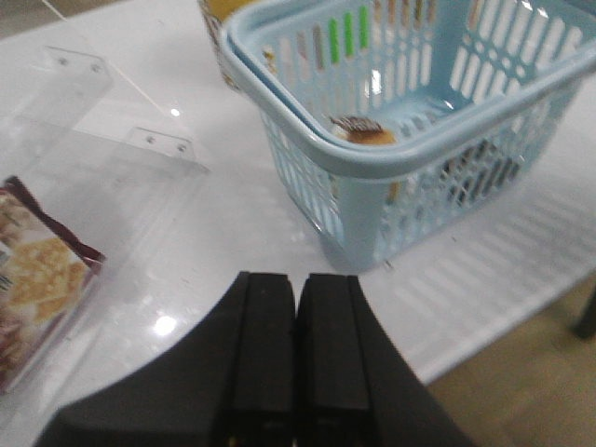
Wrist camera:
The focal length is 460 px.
Operator: What's the straight distance from the surface at (377, 129) over to the surface at (351, 224), in cm? No need to be exact.
Robot: 15 centimetres
Operator: the surface at (369, 150) further from lens than the surface at (150, 128)
True or false?
Robot: false
Operator: How far is the surface at (351, 224) from me, looking through this camera, in cm? No need to be exact.
Robot: 38 centimetres
Operator: Find the distance between the surface at (377, 129) and the camera. Use cm. No need to be exact.
Robot: 50 centimetres
Operator: Work out how far the surface at (58, 378) is from the camera's viewpoint. Use cm. No need to be exact.
Robot: 41 centimetres
Operator: Length of the straight line joining the surface at (150, 128) and the surface at (209, 326), in cm? No need to be exact.
Robot: 57 centimetres
Operator: How far into the scene is the surface at (209, 326), counting from the camera, in cm? No need to be exact.
Robot: 9 centimetres
Operator: Is the surface at (141, 300) less than 60 centimetres from the camera? True or false?
Robot: true
